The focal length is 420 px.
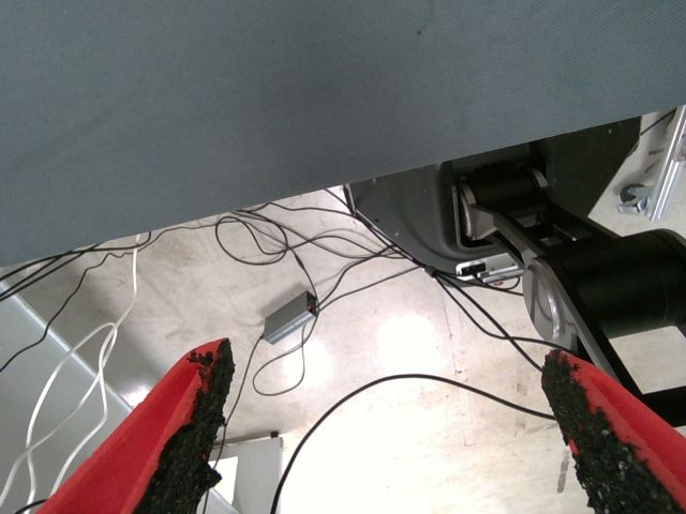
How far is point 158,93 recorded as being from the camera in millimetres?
192

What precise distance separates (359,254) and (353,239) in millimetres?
71

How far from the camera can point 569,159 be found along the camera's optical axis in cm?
90.7

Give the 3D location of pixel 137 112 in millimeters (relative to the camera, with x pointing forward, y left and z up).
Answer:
(196, 100, 71)

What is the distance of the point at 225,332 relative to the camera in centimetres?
165.3

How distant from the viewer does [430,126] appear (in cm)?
21.6

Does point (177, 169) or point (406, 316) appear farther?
point (406, 316)

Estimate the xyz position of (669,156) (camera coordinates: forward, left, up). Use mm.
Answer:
(1182, -913, 302)

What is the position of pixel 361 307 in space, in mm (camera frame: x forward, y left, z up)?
(1654, -47, -179)

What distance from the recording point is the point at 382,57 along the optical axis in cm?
19.3

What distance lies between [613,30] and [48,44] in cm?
25.4

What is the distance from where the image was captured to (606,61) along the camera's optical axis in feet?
0.671

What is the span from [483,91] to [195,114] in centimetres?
14.2

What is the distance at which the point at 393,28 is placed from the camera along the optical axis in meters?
0.186

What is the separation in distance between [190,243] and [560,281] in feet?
3.879

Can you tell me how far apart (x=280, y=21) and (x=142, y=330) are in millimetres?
1672

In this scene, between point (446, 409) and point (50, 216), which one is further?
point (446, 409)

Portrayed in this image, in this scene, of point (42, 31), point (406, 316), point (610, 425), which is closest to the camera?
point (610, 425)

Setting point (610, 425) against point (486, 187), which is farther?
point (486, 187)

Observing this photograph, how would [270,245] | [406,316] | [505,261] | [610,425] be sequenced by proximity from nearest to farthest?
[610,425]
[505,261]
[270,245]
[406,316]

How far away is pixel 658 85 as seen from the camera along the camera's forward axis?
21.4cm

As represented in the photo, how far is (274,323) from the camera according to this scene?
157.0cm

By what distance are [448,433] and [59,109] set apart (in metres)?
2.562
